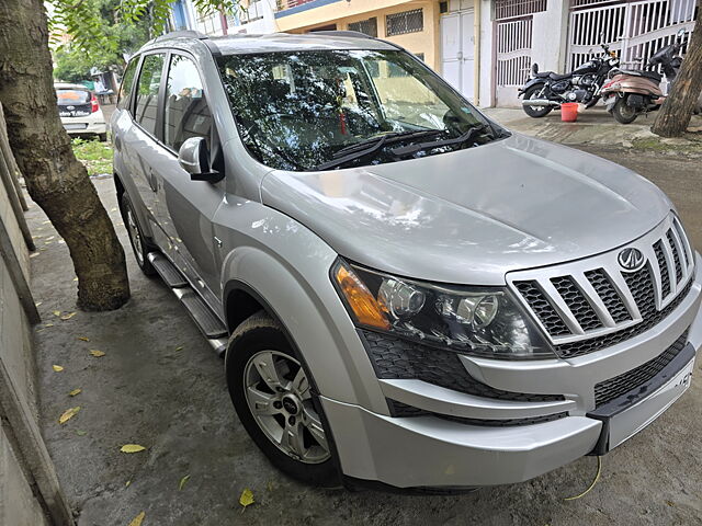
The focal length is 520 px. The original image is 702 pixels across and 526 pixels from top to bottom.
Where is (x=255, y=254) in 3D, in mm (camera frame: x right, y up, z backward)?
(-378, 32, -2055)

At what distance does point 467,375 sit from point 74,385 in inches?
102

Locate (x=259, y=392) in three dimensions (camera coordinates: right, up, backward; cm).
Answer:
(-40, -56, -226)

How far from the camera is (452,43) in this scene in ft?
44.9

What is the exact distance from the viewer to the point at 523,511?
2.10m

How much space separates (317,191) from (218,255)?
695mm

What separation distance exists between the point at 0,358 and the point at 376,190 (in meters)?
1.56

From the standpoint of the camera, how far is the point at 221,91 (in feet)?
8.30

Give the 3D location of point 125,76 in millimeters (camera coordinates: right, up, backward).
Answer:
(-1917, 1591, -4438)

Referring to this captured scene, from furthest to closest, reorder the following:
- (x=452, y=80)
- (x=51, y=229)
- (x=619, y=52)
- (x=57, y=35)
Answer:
(x=452, y=80) > (x=619, y=52) > (x=51, y=229) > (x=57, y=35)

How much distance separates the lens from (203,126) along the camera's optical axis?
8.59 feet

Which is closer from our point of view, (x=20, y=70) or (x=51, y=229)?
(x=20, y=70)

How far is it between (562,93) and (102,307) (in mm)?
9388

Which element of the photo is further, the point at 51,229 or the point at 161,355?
the point at 51,229

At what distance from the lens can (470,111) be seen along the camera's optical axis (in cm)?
306

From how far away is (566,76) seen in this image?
1011 centimetres

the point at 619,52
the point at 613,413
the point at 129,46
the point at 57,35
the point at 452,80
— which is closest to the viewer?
the point at 613,413

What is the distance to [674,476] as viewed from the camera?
222cm

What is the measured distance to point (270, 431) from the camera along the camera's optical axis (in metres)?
2.29

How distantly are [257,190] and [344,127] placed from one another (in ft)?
2.16

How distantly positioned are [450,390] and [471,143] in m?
1.50

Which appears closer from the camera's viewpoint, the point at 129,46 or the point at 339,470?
the point at 339,470

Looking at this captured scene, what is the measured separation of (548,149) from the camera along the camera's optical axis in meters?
2.65
